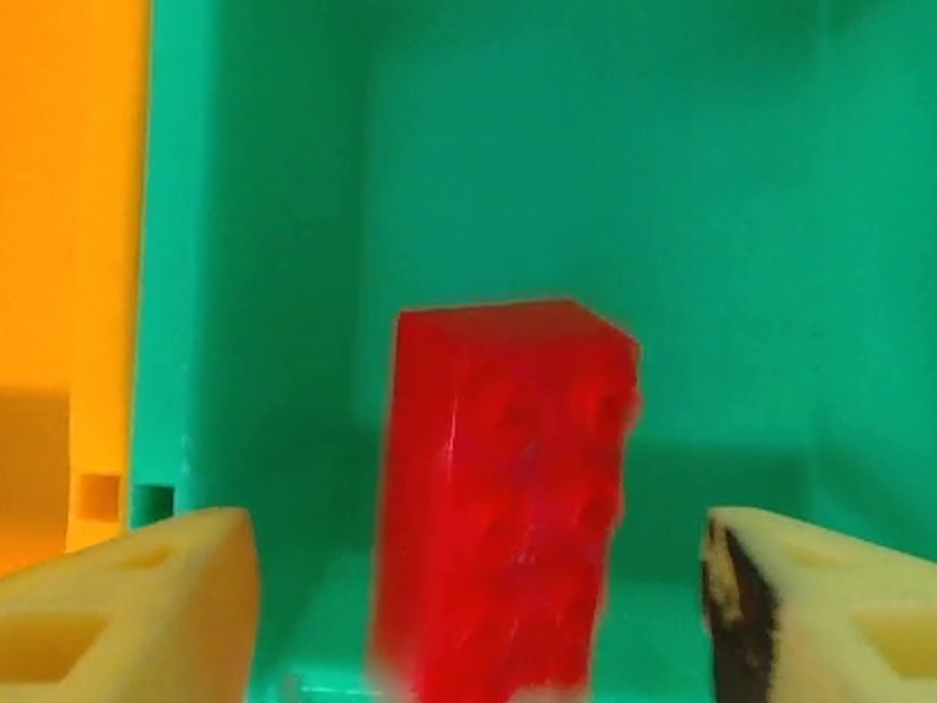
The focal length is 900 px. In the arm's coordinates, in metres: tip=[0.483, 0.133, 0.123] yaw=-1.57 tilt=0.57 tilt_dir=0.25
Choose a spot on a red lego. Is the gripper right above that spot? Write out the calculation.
Red lego: at (546, 492)
Where the gripper would land: (482, 547)
Gap right in the image ≈ 0.007 m
Gap up in the image ≈ 0.006 m
Image right, in the arm's axes = (cos(yaw), sin(yaw)) = (cos(-1.57), sin(-1.57)) = (0.001, -1.000)
Image up, in the arm's axes = (-sin(yaw), cos(yaw)) = (1.000, 0.001)
Move = gap right · image right + gap up · image up = 0.007 · (0.001, -1.000) + 0.006 · (1.000, 0.001) = (0.006, -0.007) m
New position = tip + move = (0.483, 0.133) + (0.006, -0.007) = (0.489, 0.126) m
Distance to move = √(0.006² + (-0.007)²) = 0.009 m
Lined up (within 0.02 m)? 0.009 < 0.02, so yes
